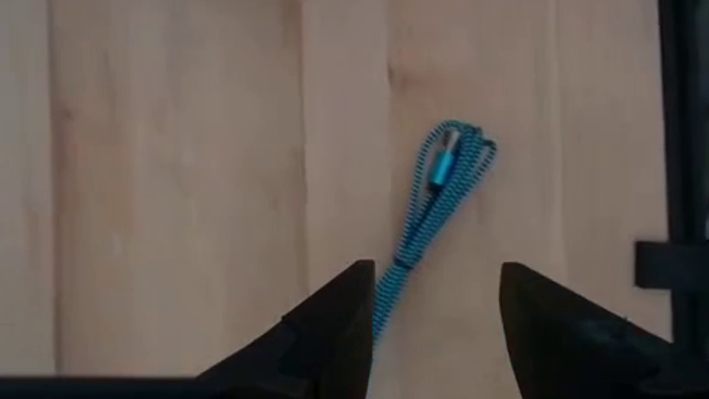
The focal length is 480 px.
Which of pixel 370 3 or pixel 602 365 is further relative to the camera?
pixel 370 3

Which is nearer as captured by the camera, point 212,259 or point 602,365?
point 602,365

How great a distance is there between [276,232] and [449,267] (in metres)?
0.10

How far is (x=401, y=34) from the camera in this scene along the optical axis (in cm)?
26.3

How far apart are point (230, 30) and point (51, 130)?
0.11 m

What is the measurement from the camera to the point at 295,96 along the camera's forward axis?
0.873 ft

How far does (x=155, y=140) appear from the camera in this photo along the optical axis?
270 mm

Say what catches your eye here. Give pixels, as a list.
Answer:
- teal cable (437, 189)

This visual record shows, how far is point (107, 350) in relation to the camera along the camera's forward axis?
270 millimetres

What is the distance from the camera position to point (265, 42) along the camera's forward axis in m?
0.27

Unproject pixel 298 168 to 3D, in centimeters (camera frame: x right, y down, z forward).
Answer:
(-2.9, -1.6, 26.5)

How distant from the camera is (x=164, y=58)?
0.27 metres

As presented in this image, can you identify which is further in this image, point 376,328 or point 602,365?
point 376,328

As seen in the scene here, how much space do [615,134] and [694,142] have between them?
46 mm

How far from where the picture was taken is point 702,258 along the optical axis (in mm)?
243

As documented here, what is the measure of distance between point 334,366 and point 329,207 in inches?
7.85

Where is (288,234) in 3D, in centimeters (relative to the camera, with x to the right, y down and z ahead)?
(-3.5, 1.9, 26.5)

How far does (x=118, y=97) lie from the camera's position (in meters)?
0.27
